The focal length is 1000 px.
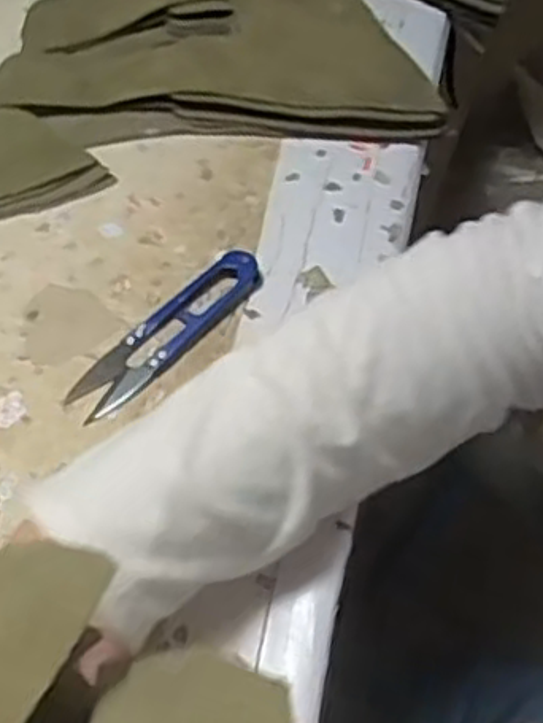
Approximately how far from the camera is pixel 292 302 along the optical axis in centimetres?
45.6

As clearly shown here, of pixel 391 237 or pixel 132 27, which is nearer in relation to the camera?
pixel 391 237

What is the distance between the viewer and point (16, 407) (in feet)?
1.390

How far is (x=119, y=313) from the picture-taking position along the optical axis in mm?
449

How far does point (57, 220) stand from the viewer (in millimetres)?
474

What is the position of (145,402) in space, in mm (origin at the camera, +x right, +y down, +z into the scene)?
(-54, 18, 425)

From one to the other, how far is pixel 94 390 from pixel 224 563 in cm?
11.6

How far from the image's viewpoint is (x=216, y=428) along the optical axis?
34.7 cm

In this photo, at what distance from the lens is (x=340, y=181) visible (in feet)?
1.590

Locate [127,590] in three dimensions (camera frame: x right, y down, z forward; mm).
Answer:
(-47, 75, 324)

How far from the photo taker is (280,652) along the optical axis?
380mm

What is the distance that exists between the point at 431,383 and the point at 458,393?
0.042 ft

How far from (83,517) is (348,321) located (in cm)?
11.8

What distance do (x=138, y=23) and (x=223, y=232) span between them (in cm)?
13.4

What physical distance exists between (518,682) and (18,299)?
1.083 feet

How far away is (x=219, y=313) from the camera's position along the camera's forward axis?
0.445 m

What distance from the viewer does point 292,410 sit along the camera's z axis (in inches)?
14.03

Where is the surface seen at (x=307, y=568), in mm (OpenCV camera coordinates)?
(13, 81, 393)

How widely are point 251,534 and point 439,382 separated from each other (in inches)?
3.47
